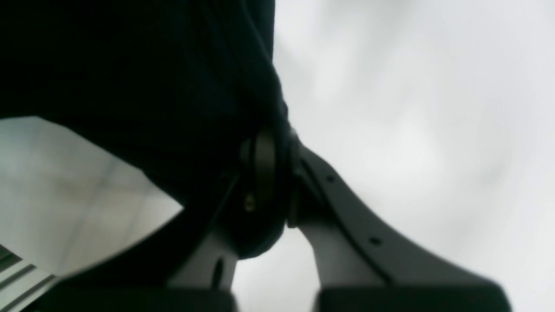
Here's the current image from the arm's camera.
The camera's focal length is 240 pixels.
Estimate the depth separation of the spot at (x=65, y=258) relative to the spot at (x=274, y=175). Something like 8.4 cm.
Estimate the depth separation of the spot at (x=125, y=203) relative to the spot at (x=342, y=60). Something like 2.6 cm.
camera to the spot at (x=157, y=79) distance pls The camera is 12.6 cm from the spot at (x=157, y=79).
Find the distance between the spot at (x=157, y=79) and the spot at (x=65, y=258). ~16.7 cm
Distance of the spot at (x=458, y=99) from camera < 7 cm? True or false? False
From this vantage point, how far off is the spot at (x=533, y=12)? Roughly 13.2 cm.
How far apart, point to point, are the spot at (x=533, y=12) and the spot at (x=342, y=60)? Close to 11.1 cm.
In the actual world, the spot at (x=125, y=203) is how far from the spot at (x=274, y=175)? About 13.2 cm, straight-line.
